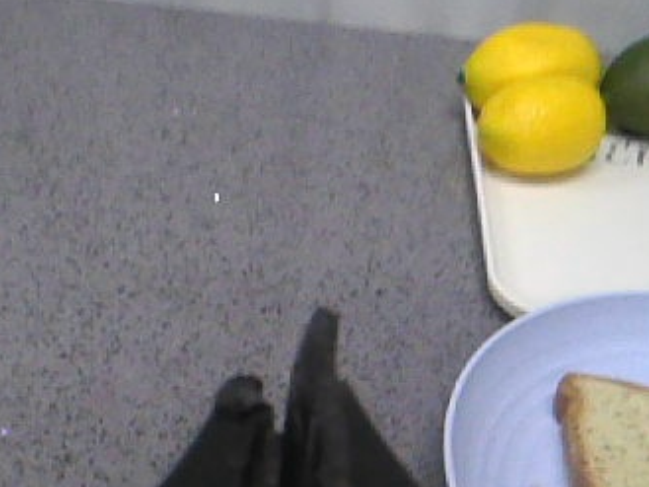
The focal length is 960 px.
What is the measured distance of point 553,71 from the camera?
56.2 cm

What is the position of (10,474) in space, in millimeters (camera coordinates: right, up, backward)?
(-111, -82, -343)

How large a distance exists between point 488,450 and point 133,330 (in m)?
0.16

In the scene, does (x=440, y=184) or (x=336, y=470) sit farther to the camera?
(x=440, y=184)

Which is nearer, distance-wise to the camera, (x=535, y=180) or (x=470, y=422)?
(x=470, y=422)

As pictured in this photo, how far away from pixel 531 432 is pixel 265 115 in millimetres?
289

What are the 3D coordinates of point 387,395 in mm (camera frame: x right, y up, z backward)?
(26, -62, -395)

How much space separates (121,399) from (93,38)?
1.206ft

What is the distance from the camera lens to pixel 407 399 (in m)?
0.39

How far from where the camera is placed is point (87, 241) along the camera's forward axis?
1.527 ft

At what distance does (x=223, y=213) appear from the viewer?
19.53 inches

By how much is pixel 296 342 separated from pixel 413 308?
0.199ft

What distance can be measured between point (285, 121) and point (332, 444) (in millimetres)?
499

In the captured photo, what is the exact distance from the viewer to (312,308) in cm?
43.7

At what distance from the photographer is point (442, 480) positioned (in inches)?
14.23

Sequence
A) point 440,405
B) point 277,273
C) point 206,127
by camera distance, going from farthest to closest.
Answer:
point 206,127, point 277,273, point 440,405

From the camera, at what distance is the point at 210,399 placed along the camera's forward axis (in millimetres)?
382

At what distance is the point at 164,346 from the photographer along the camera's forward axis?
407mm

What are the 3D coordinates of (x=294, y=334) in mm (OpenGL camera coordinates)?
(-13, -39, -420)

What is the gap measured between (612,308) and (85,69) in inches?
14.83

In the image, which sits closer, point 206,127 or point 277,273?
point 277,273

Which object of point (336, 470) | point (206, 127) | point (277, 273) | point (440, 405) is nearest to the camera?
point (336, 470)

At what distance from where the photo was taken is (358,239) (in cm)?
48.6
